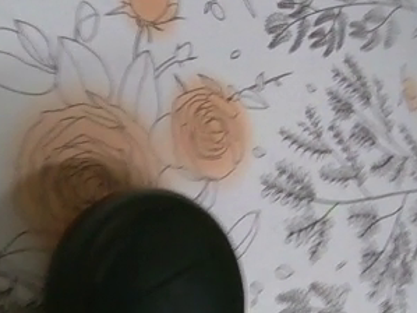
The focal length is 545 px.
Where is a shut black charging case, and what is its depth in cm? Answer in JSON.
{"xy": [148, 299], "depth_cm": 10.5}
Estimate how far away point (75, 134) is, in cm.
12.7
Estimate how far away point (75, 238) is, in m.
0.11
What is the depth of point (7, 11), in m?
0.12
